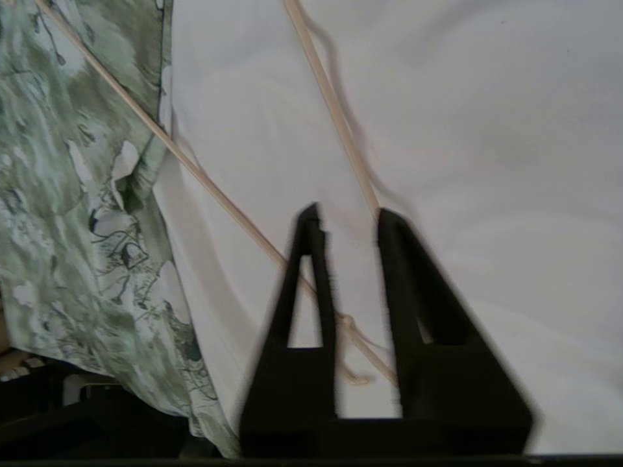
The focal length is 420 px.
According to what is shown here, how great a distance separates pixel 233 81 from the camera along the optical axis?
0.589ft

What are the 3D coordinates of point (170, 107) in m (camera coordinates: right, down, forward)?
(-0.072, -0.064, 0.213)

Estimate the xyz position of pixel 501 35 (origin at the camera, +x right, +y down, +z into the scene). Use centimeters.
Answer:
(5.2, -5.4, 11.2)

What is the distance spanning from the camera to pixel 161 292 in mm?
303

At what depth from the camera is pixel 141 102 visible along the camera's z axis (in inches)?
8.74

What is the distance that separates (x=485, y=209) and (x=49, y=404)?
2.640 ft

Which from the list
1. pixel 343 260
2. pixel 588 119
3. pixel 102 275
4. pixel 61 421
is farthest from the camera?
pixel 61 421

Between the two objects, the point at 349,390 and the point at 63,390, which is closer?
the point at 349,390

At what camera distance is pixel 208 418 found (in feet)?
1.148

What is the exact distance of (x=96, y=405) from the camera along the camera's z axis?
539mm

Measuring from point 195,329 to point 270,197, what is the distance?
15.1 cm

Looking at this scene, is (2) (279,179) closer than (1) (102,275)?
Yes

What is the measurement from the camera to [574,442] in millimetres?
163

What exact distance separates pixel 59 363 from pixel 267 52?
26.83 inches

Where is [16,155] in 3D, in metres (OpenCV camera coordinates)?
(-0.283, -0.075, 0.403)

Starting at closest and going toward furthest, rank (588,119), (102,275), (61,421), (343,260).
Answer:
(588,119), (343,260), (102,275), (61,421)

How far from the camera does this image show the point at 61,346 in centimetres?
59.8

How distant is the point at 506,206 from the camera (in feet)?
0.437

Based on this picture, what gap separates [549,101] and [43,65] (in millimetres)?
317

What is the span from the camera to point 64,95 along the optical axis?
0.279 metres

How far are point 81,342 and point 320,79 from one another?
1.788 ft

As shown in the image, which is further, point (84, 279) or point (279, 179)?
point (84, 279)

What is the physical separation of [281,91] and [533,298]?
12.1 cm
